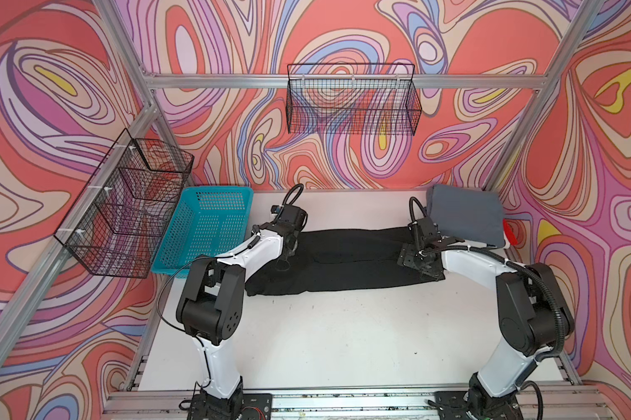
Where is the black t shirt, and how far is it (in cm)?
(329, 258), 102.2 cm
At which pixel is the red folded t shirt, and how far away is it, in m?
(512, 237), 1.055 m
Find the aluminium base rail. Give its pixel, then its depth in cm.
(120, 411), 75.8 cm
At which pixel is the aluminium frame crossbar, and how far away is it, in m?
(151, 80), 0.911 m
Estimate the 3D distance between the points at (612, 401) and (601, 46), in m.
0.874
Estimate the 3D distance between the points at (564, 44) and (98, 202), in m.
1.266
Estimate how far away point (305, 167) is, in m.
1.211
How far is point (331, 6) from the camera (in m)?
0.813
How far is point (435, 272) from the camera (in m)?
0.876
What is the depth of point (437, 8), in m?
0.823
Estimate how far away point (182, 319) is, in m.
0.516
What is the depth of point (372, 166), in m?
1.212
